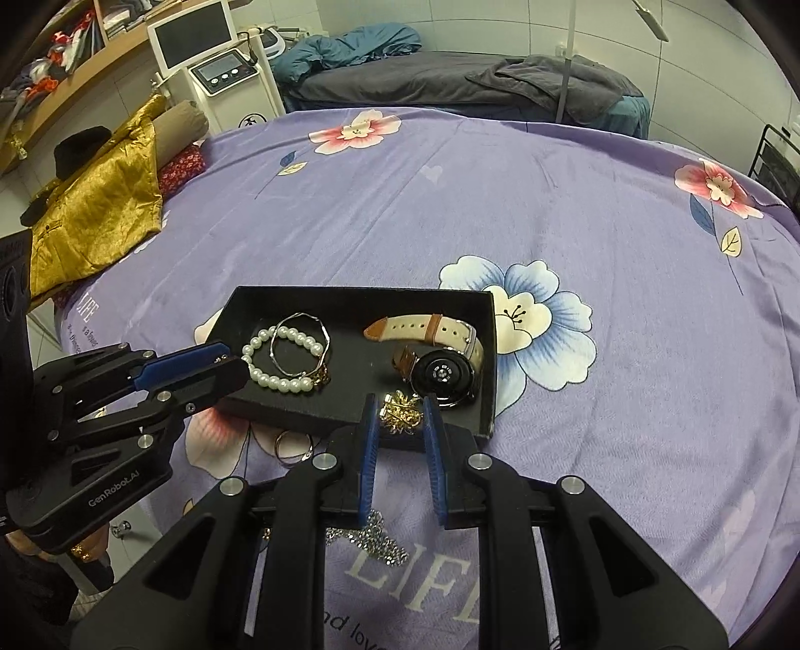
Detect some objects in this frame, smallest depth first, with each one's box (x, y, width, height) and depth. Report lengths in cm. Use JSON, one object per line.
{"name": "smartwatch", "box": [364, 314, 120, 94], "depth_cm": 19.6}
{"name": "white pearl bracelet", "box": [241, 326, 83, 68], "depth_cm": 20.4}
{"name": "black tray", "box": [208, 286, 288, 164], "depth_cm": 21.8}
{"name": "gray blanket", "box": [283, 52, 247, 54], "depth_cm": 71.7}

